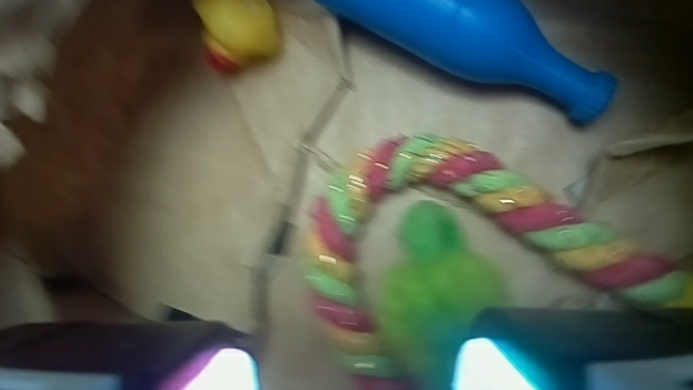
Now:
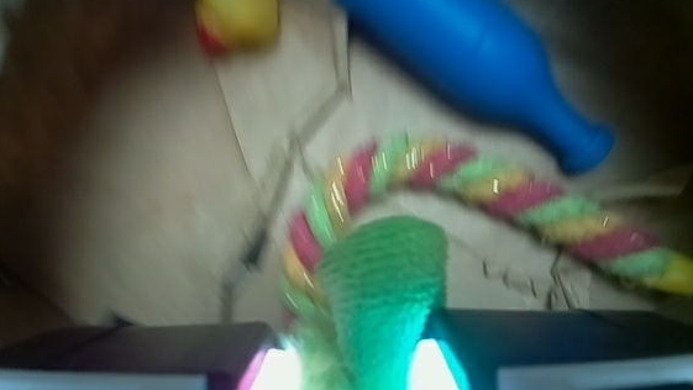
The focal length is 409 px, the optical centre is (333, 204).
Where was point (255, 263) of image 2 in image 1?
[285, 253]
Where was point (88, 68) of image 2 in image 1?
[126, 102]
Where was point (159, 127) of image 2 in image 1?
[191, 144]
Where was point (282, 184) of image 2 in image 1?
[300, 178]
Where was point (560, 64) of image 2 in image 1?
[552, 21]
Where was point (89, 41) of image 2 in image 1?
[124, 79]
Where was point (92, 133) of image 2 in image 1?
[137, 158]
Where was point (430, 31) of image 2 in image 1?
[410, 14]
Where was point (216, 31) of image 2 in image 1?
[226, 53]
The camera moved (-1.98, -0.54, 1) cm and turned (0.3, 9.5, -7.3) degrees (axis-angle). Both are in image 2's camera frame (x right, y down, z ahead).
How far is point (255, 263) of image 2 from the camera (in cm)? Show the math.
Match in image 1: (285, 253)
Lens distortion: small
Without the rotation = (285, 253) rotated by (-0.3, -9.5, 7.3) degrees = (208, 246)
Parallax in x = 208 - 255 = -47 px
Pixels from centre = 208 - 333 = -125 px
Depth = (focal length * move right - pixels from centre * move ahead) / parallax = (409 * (-1.98) - (-125) * 1) / (-47) = (-809.82 - (-125)) / (-47) = -684.82 / (-47) = 14.6 cm
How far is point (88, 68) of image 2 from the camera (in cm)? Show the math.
Match in image 1: (126, 102)
Lens distortion: too large to triangulate
Depth by eye: about 15.4 cm
